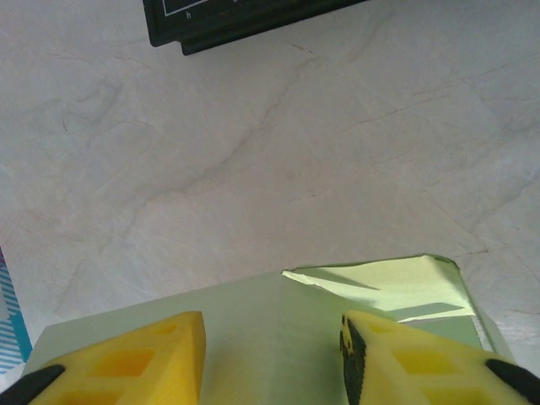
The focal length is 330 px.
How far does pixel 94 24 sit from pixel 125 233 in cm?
22.1

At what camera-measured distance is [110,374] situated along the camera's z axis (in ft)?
0.228

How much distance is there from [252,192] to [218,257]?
80mm

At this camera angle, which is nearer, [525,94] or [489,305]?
[525,94]

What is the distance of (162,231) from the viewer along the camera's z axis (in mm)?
354

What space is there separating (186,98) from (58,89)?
18.1 cm

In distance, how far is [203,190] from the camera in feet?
1.049

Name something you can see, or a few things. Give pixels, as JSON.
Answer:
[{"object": "flat green panel", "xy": [270, 337]}]

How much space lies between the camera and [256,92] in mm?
276

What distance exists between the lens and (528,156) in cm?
20.8

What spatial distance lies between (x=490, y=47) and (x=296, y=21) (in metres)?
0.131

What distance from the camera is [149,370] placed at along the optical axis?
6.3 centimetres

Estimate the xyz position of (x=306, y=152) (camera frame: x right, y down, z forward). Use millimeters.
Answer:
(33, -42, 268)

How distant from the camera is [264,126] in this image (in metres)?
0.279

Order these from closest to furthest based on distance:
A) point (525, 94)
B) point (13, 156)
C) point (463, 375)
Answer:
point (463, 375) < point (525, 94) < point (13, 156)

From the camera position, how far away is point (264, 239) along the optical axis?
0.303m

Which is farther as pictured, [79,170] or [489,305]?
[79,170]

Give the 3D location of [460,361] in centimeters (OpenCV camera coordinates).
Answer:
(3.8, 3.1, 6.4)
